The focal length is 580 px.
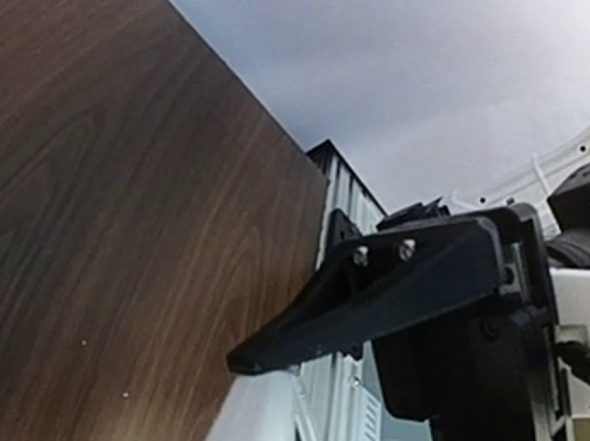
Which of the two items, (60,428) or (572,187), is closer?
(572,187)

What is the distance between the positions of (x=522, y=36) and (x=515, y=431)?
1.980 ft

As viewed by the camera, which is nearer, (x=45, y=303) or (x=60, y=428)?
(x=60, y=428)

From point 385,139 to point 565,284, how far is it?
604 millimetres

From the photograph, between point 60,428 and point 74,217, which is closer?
point 60,428

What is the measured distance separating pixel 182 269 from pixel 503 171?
1.665 feet

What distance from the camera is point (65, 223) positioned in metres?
0.36

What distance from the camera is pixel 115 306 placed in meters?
0.37

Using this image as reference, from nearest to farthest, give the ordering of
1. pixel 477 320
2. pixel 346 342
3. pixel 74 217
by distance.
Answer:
pixel 346 342 < pixel 477 320 < pixel 74 217

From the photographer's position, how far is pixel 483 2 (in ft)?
2.06

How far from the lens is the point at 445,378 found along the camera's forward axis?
18.4 cm

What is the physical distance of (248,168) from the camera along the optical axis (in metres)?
0.59

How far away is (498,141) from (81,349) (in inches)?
23.65

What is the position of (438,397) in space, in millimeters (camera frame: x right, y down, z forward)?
(50, 60, 187)

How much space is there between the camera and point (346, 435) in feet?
1.67

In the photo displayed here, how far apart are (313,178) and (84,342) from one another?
0.43m

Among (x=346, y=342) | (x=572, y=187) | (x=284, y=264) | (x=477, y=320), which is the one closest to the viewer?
(x=346, y=342)

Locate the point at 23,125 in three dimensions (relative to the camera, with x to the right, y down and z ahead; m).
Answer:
(-0.190, -0.068, 0.370)

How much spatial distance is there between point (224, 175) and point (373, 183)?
0.30 m

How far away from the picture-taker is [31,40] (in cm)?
41.2

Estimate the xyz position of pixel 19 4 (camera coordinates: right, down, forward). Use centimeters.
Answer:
(-22.5, -18.1, 41.7)

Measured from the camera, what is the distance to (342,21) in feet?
2.19

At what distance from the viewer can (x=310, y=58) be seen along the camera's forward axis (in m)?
0.70
